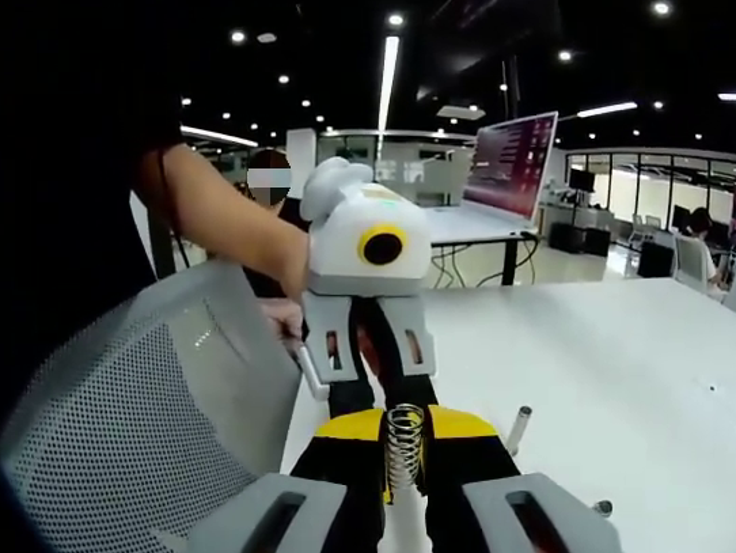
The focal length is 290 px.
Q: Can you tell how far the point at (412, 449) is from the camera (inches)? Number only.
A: 4.0
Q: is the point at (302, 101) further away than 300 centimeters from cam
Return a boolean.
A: true
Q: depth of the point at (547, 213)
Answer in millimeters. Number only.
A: 4172
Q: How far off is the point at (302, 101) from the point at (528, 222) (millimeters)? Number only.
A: 5188
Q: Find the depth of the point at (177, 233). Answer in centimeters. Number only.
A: 27.2
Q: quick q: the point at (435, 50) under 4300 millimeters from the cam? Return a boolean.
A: true
